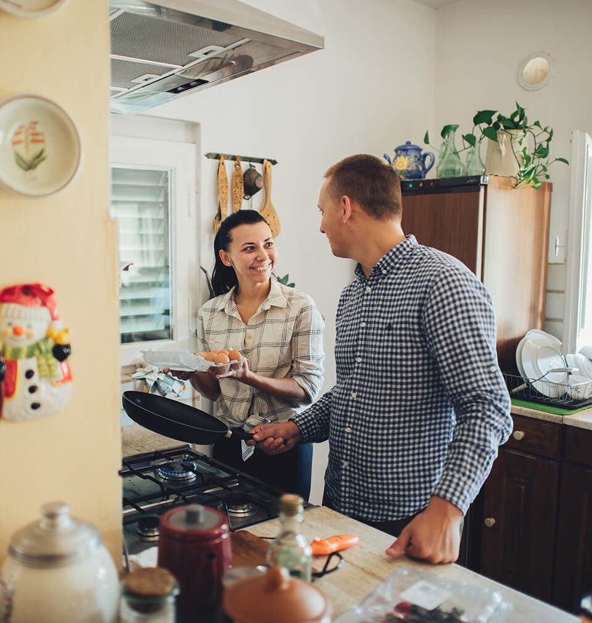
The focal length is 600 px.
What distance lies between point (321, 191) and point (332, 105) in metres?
1.66

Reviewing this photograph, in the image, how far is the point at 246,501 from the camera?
138 centimetres

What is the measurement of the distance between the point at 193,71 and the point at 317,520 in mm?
1129

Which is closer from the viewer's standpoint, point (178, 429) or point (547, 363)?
point (178, 429)

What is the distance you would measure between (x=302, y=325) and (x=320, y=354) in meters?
0.12

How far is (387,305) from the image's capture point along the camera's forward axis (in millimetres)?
1499

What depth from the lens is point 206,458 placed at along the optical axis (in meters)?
1.75

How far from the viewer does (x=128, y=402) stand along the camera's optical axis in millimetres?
1467

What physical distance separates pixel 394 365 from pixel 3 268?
2.99 feet

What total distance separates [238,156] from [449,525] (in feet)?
6.91

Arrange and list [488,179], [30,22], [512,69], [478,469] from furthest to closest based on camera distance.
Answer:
[512,69], [488,179], [478,469], [30,22]

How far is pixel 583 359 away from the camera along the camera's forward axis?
9.24 ft

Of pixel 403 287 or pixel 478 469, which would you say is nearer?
pixel 478 469

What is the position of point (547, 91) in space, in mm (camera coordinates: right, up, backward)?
(1317, 1153, -3160)

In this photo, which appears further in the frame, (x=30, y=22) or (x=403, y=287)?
(x=403, y=287)

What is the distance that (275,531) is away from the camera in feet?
4.12

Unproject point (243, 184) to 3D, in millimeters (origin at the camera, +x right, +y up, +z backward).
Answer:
(-249, 598, -2846)

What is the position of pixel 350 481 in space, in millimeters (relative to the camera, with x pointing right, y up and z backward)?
(140, -436, -1548)

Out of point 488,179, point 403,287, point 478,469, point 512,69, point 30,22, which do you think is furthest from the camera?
point 512,69

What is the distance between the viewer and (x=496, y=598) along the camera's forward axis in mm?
992

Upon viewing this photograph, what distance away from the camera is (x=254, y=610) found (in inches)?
28.1

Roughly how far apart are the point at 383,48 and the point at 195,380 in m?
2.31

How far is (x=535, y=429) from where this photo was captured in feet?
8.11
